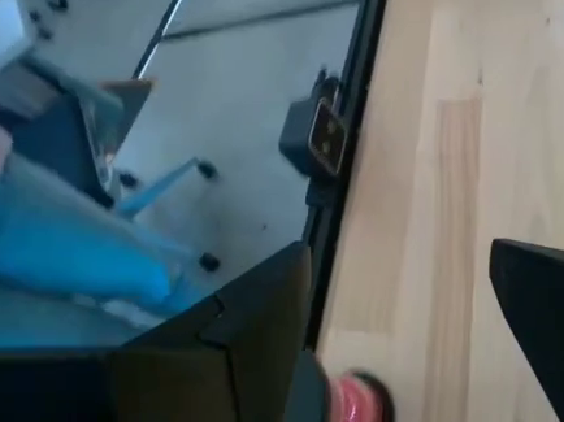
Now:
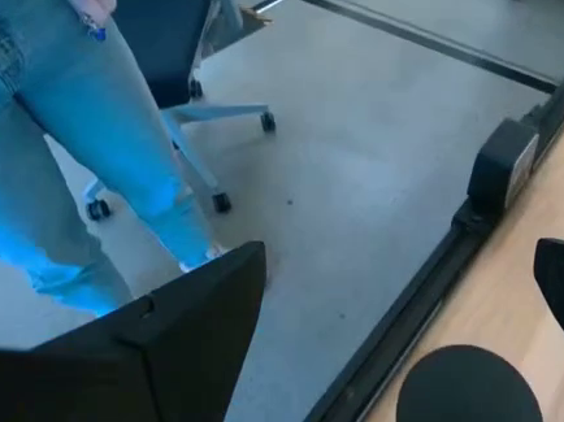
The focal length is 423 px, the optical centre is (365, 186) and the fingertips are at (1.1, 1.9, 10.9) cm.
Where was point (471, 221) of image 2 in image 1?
[319, 198]
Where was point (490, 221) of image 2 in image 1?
[336, 188]
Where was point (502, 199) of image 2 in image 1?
[325, 170]
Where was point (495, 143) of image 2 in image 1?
[291, 127]
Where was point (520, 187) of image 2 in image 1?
[348, 143]
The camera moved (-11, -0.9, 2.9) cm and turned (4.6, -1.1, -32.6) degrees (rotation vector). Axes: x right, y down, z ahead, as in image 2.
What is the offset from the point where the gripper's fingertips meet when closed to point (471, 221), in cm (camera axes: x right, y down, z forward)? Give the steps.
Same point in image 1: (319, 198)
Lens distortion: small
Corrected for the turn = (319, 198) rotated by (-4.6, 1.1, 32.6) degrees = (318, 206)
Parallax in x = 318 - 471 = -153 px
Pixels from centre = 318 - 365 = -47 px
Depth = (focal length × move right - pixels from centre × move ahead) / parallax = (423 × (-11) - (-47) × 2.9) / (-153) = (-4653 - (-136.3)) / (-153) = -4516.7 / (-153) = 29.5 cm
Right of the camera = (x - centre x) × depth / focal length = (471 - 365) × 29.5 / 423 = 7.4 cm
Down from the camera = (y - centre y) × depth / focal length = (221 - 186) × 29.5 / 423 = 2.4 cm
From the fingertips = (right, down, depth) - fingertips = (7.4, 2.4, 29.5) - (1.1, 1.9, 10.9) = (6.3, 0.5, 18.6) cm
Between the fingers? no
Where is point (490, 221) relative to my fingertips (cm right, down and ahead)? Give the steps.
Same point in image 1: (336, 188)
Lens distortion: small
Corrected for the turn = (336, 188) rotated by (-4.6, 1.1, 32.6) degrees = (338, 206)
Parallax in x = 338 - 490 = -152 px
Pixels from centre = 338 - 365 = -27 px
Depth = (focal length × move right - pixels from centre × move ahead) / parallax = (423 × (-11) - (-27) × 2.9) / (-152) = (-4653 - (-78.3)) / (-152) = -4574.7 / (-152) = 30.1 cm
Right of the camera = (x - centre x) × depth / focal length = (490 - 365) × 30.1 / 423 = 8.9 cm
Down from the camera = (y - centre y) × depth / focal length = (221 - 186) × 30.1 / 423 = 2.5 cm
From the fingertips = (right, down, depth) - fingertips = (8.9, 2.5, 30.1) - (1.1, 1.9, 10.9) = (7.8, 0.6, 19.2) cm
Between the fingers? no
